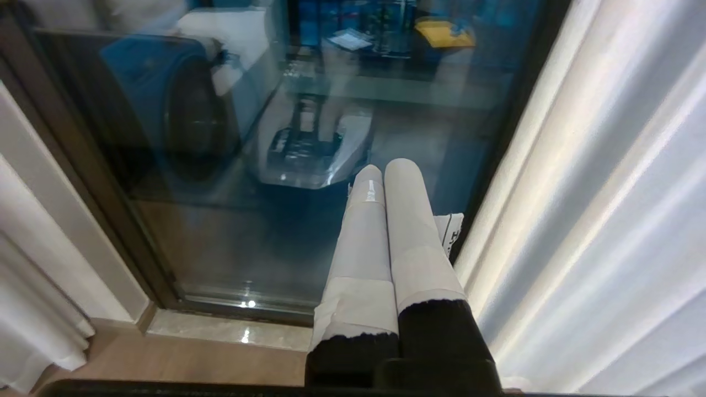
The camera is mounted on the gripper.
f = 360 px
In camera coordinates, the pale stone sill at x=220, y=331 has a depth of 1.2 meters.
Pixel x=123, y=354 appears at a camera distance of 1.2 meters.
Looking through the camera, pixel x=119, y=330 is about 1.3 meters away.
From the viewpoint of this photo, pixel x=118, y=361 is 1.2 meters away.
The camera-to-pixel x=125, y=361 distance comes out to 1.2 meters.
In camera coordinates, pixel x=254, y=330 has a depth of 1.2 meters.
